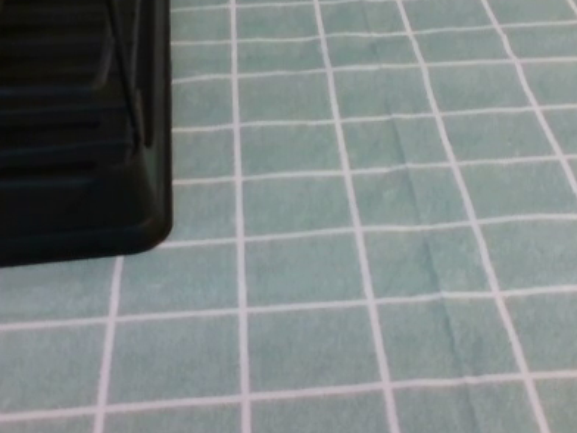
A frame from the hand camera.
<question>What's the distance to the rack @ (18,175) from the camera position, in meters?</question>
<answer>0.374m</answer>
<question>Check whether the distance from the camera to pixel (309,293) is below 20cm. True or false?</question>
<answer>False</answer>
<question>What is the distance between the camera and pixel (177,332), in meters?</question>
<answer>0.347m</answer>
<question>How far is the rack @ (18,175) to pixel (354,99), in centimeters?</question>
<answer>17.3cm</answer>
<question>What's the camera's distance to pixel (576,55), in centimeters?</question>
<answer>48.3cm</answer>
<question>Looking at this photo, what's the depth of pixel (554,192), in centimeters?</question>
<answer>40.3cm</answer>
